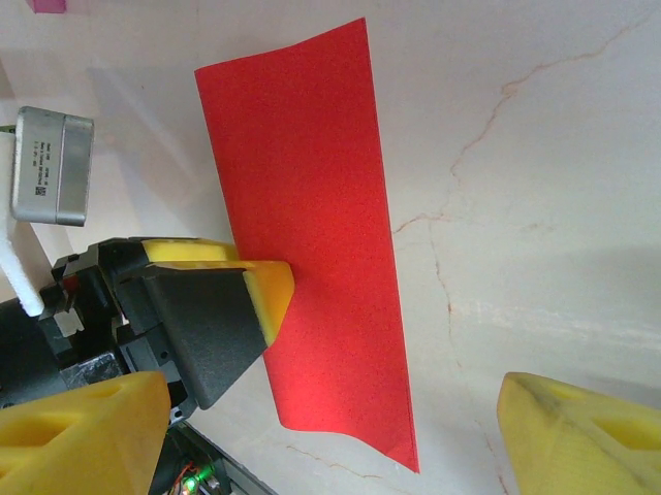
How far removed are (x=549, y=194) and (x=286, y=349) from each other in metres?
0.175

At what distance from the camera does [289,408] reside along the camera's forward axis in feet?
0.874

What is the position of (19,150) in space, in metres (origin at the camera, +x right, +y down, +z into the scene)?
(-0.116, -0.037, 0.151)

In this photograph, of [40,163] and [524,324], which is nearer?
[524,324]

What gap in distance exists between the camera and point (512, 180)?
0.117 meters

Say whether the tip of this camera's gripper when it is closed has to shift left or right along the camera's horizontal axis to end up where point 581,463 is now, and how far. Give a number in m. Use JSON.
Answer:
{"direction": "right", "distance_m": 0.040}

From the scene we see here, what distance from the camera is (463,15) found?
11.2cm

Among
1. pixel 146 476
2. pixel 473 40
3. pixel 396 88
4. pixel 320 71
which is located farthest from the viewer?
pixel 320 71

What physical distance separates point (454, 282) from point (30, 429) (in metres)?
0.122

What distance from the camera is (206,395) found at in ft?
0.530

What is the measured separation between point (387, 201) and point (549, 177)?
57 millimetres

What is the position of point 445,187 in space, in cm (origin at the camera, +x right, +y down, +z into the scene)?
(3.9, -2.0, 13.4)

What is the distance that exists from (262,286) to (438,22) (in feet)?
0.377

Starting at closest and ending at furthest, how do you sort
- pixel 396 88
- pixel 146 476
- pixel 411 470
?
pixel 146 476, pixel 396 88, pixel 411 470

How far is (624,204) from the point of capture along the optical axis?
9.9 cm

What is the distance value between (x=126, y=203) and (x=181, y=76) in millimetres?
187

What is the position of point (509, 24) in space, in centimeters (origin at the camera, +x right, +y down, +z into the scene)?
(4.7, -5.8, 10.5)

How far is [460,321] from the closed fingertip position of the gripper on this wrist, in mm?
70

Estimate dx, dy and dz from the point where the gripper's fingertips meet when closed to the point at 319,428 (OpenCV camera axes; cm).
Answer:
(-0.7, 7.6, 15.2)

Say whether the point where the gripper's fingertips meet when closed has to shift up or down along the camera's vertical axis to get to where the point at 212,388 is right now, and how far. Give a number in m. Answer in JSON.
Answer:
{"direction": "down", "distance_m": 0.023}

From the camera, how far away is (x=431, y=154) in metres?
0.133

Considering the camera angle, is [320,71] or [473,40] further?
[320,71]

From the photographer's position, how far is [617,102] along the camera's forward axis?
0.094m

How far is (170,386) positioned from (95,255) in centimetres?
7.5

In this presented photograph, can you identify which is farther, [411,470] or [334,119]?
[411,470]

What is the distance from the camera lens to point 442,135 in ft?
0.421

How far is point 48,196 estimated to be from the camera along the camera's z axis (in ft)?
0.516
